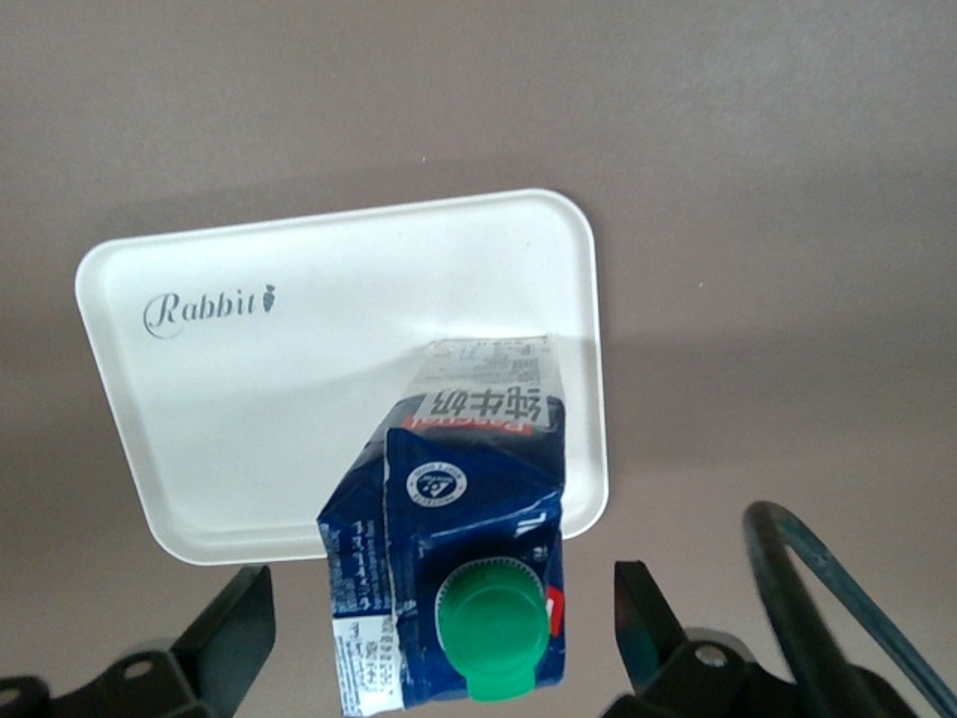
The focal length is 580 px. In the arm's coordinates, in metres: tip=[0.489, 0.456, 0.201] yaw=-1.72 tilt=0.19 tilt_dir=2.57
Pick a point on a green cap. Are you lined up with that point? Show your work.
Green cap: pixel (494, 617)
Where the gripper would land: (444, 572)
Error right in the image ~ 0.015 m
Error up in the image ~ -0.004 m
Image right, in the arm's axes = (cos(yaw), sin(yaw)) = (cos(-1.72), sin(-1.72)) = (-0.149, -0.989)
Image up, in the arm's axes = (-sin(yaw), cos(yaw)) = (0.989, -0.149)
Move = error right * image right + error up * image up = 0.015 * (-0.149, -0.989) + (-0.004) * (0.989, -0.149) = (-0.006, -0.014) m
New position = tip + move = (0.489, 0.456) + (-0.006, -0.014) = (0.483, 0.442) m
Length of the move = sqrt((-0.006)**2 + (-0.014)**2) = 0.015 m
Lined up (within 0.02 m)? 0.015 < 0.02, so yes
